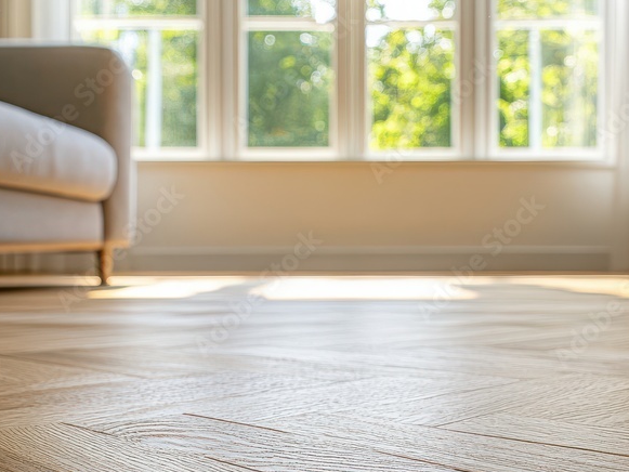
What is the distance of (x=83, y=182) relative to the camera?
2.15 m

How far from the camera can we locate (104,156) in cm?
229

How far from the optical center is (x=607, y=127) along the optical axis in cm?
339

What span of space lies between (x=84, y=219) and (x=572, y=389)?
175cm

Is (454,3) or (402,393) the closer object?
(402,393)

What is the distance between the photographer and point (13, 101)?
2.48 metres

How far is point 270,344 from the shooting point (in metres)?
1.00

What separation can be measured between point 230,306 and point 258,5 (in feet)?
7.02

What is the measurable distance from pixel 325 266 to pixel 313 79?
0.72 metres

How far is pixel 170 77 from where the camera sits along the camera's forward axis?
359 centimetres

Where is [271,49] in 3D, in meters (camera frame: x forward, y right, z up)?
(3.54, -0.16, 0.70)

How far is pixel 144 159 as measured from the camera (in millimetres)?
3488

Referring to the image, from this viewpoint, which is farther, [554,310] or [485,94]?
[485,94]

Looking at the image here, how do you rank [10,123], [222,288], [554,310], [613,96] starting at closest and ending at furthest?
[554,310]
[10,123]
[222,288]
[613,96]

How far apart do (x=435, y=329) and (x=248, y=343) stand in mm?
282

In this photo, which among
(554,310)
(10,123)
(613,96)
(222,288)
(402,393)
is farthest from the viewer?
(613,96)

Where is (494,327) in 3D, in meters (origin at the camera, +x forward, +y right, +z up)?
(1.22, 0.24, -0.12)

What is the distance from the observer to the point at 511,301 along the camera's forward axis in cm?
177

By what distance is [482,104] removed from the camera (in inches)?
137

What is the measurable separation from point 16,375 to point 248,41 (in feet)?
9.52

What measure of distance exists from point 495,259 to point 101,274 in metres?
1.56

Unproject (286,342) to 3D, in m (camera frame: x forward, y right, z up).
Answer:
(1.03, -0.03, -0.12)

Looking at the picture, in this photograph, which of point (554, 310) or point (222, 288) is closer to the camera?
point (554, 310)
